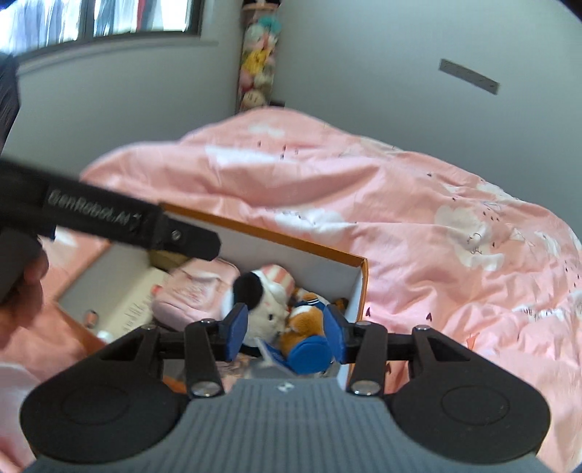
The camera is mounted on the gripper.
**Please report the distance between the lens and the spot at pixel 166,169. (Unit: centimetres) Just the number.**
50.5

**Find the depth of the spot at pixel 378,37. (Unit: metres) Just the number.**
1.389

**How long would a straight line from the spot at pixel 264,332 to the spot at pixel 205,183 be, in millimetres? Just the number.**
342

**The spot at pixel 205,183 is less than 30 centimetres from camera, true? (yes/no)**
No

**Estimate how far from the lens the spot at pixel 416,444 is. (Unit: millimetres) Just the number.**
37

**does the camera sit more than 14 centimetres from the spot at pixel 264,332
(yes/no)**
Yes

